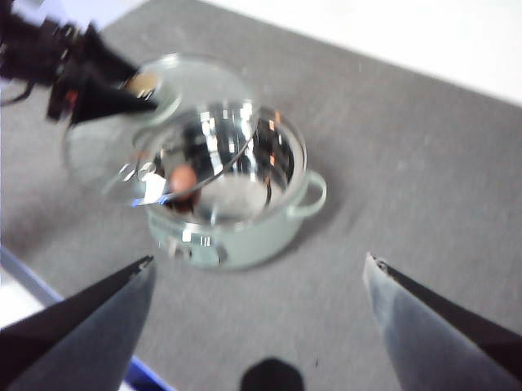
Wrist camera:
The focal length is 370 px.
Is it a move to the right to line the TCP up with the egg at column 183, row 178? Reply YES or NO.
NO

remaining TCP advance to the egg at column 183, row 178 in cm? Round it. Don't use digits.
forty-one centimetres

